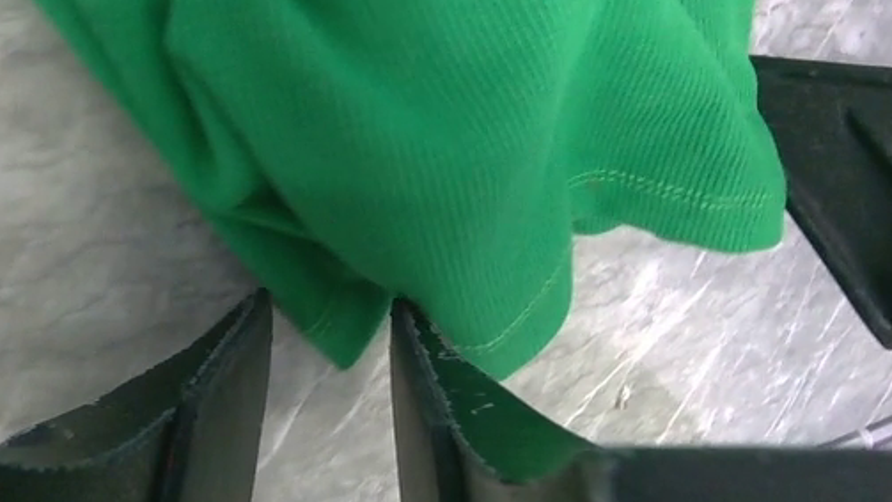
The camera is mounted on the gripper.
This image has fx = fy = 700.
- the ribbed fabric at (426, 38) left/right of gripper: Right.
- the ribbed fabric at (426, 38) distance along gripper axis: 0.007 m.
